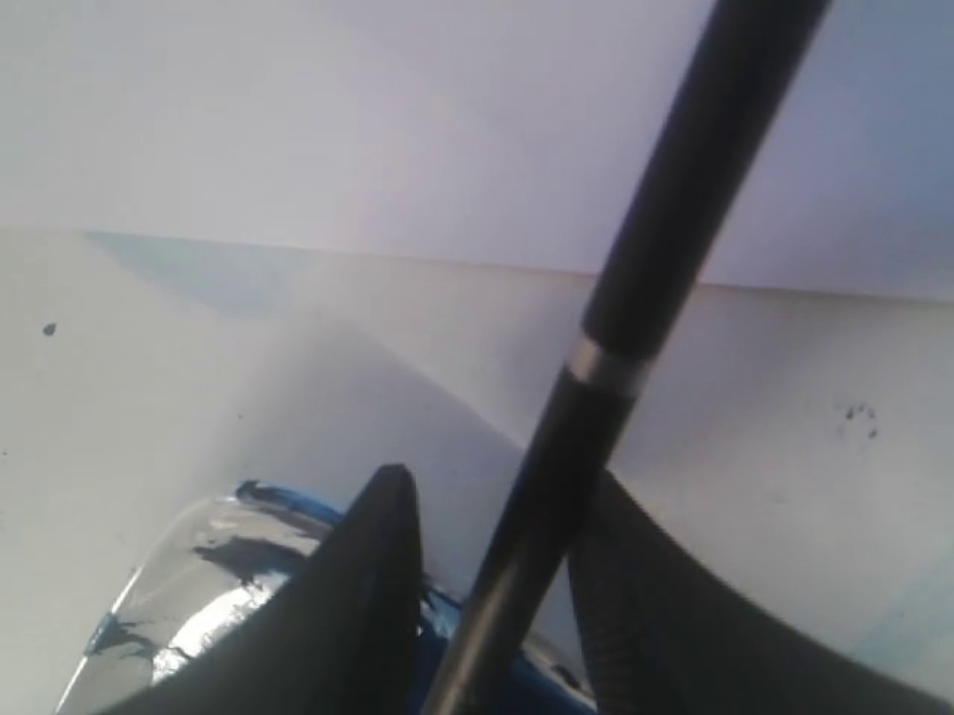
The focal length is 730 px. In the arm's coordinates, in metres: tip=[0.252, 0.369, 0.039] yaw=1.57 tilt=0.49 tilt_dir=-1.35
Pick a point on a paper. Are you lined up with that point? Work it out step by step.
Paper: pixel (482, 133)
Where the gripper would land: (539, 455)
Error right in the picture: about -0.017 m
Error up in the picture: about 0.057 m
Picture right, in the arm's axes = (cos(yaw), sin(yaw)) = (cos(1.57), sin(1.57)) = (0.001, 1.000)
Picture up, in the arm's axes = (-sin(yaw), cos(yaw)) = (-1.000, 0.001)
Move = error right * picture right + error up * picture up = -0.017 * (0.001, 1.000) + 0.057 * (-1.000, 0.001) = (-0.057, -0.017) m
Target = tip + move = (0.252, 0.369) + (-0.057, -0.017) = (0.195, 0.352) m
Length of the move = sqrt((-0.057)^2 + (-0.017)^2) = 0.059 m
Lined up (within 0.02 m)? 0.059 >= 0.02, so no
